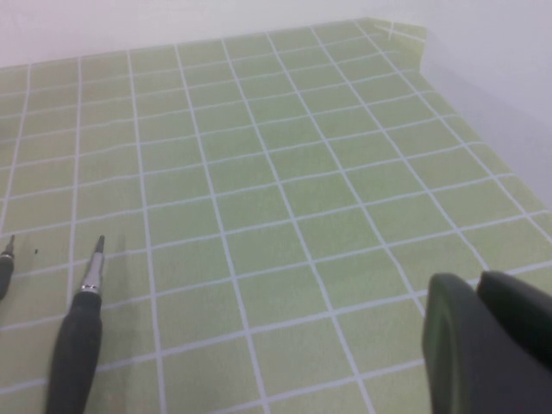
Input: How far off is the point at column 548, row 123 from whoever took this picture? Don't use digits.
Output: Sixty-nine centimetres.
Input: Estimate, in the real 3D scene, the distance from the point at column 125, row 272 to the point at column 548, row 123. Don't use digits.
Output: Sixty centimetres.
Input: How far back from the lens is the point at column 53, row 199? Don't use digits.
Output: Thirty-eight centimetres.
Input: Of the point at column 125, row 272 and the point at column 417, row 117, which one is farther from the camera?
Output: The point at column 417, row 117.
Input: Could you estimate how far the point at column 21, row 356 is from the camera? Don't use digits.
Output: Twenty-nine centimetres.
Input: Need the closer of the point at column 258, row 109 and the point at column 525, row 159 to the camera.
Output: The point at column 258, row 109.
